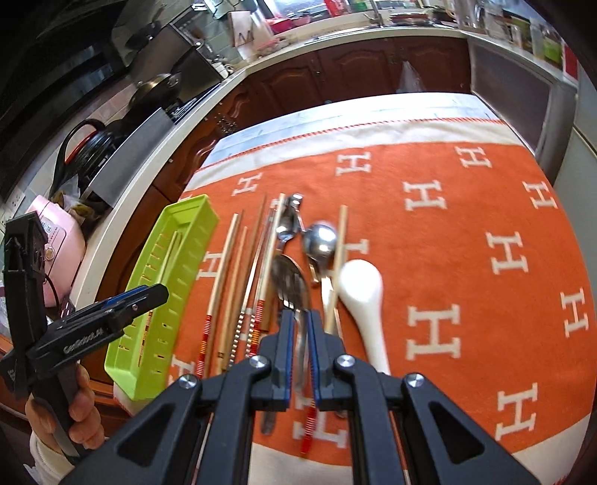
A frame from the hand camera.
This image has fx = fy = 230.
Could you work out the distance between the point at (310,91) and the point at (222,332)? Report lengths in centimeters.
Around 113.2 cm, point to point.
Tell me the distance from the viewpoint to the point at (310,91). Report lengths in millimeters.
Estimated at 904 mm.
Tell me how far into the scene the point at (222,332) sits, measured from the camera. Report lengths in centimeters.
About 22.7 cm from the camera.
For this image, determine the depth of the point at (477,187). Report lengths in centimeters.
Estimated at 19.8 cm.
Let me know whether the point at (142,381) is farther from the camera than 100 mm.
yes
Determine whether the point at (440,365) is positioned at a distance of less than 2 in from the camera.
no
